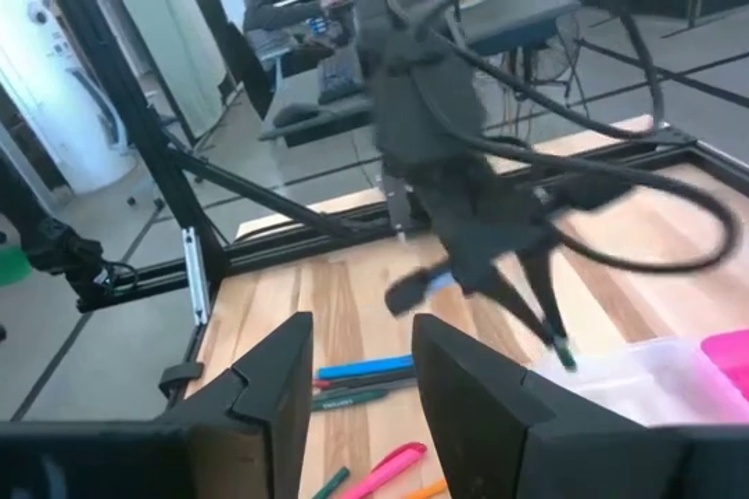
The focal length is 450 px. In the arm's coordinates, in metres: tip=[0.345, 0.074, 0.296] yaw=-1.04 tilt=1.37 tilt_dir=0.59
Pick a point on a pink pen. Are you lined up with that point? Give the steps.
Pink pen: pixel (408, 452)
Going straight down, the gripper lands: below the image
Error right in the image ≈ -0.016 m
Error up in the image ≈ 0.162 m
Image right, in the arm's axes = (cos(yaw), sin(yaw)) = (cos(-1.04), sin(-1.04)) = (0.506, -0.862)
Image up, in the arm's axes = (-sin(yaw), cos(yaw)) = (0.862, 0.506)
Move = error right · image right + error up · image up = -0.016 · (0.506, -0.862) + 0.162 · (0.862, 0.506) = (0.132, 0.096) m
Goal = tip + move = (0.345, 0.074) + (0.132, 0.096) = (0.477, 0.170) m
Length of the move = √(0.132² + 0.096²) = 0.163 m
Lined up (within 0.02 m)? 0.163 ≥ 0.02, so no
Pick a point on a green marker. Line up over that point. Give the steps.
Green marker: pixel (340, 477)
Going straight down, the gripper lands: below the image
Error right in the image ≈ -0.081 m
Error up in the image ≈ 0.154 m
Image right, in the arm's axes = (cos(yaw), sin(yaw)) = (cos(-1.04), sin(-1.04)) = (0.506, -0.862)
Image up, in the arm's axes = (-sin(yaw), cos(yaw)) = (0.862, 0.506)
Move = error right · image right + error up · image up = -0.081 · (0.506, -0.862) + 0.154 · (0.862, 0.506) = (0.092, 0.148) m
Goal = tip + move = (0.345, 0.074) + (0.092, 0.148) = (0.437, 0.222) m
Length of the move = √(0.092² + 0.148²) = 0.174 m
Lined up before the move (within 0.02 m)? 0.174 ≥ 0.02, so no
